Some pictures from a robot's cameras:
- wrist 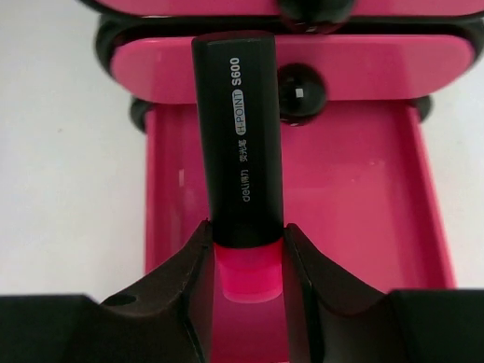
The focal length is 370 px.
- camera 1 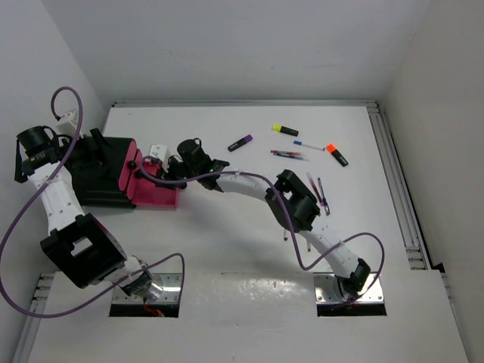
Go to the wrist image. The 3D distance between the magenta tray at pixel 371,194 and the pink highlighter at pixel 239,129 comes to 165 millimetres.
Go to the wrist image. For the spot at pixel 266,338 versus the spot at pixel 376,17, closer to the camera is the spot at pixel 376,17.
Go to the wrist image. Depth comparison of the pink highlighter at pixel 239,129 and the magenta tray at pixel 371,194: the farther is the magenta tray.
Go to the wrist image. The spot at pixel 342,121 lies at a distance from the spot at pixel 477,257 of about 131 millimetres.
